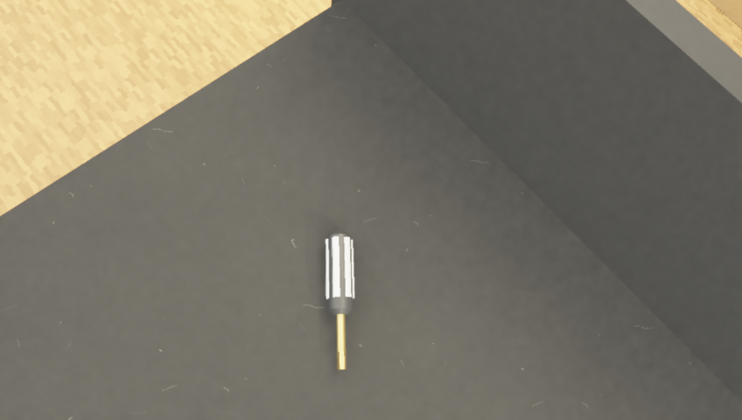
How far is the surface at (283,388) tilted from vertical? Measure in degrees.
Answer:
90
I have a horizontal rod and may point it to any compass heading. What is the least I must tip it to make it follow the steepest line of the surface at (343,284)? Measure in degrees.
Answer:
7
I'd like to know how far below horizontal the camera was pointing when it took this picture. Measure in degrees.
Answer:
70
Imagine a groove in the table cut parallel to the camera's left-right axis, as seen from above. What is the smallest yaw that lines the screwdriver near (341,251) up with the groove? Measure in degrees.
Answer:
88
